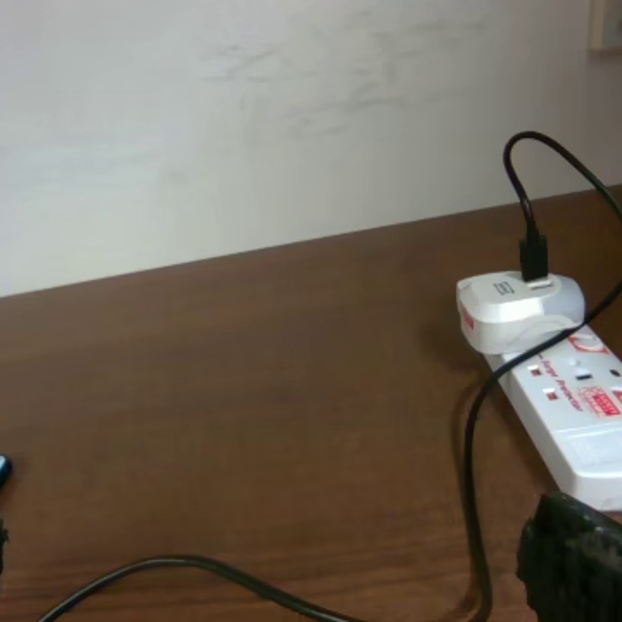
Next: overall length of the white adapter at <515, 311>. 2.8in
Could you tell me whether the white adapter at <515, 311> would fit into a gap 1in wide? nope
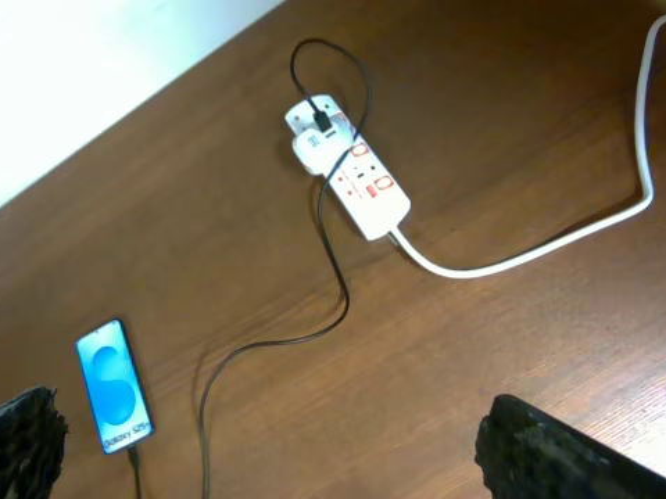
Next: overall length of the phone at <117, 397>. 6.2in
